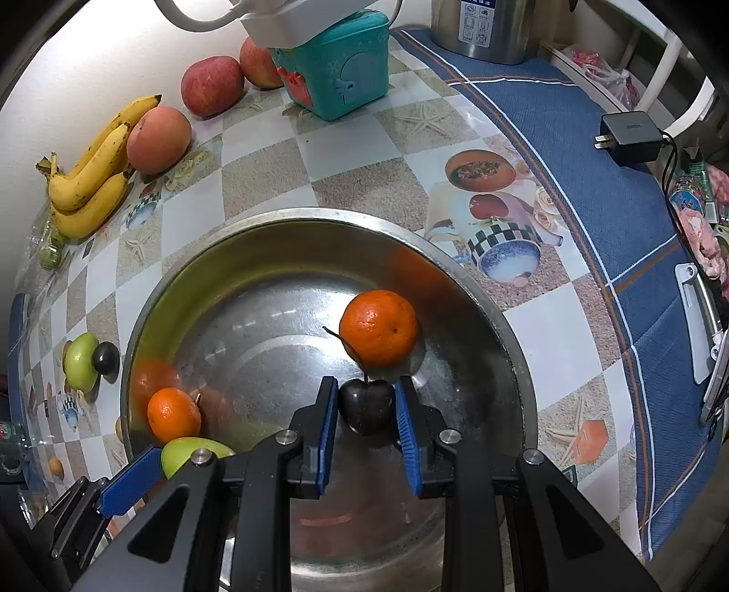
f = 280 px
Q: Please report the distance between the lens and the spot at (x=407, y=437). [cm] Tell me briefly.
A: Close to 8.6 cm.
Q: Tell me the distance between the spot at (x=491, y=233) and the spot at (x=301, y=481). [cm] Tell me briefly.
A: The distance is about 16.0 cm.
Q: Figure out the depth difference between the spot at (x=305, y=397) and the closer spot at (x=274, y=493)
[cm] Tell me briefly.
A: Approximately 9.2 cm.
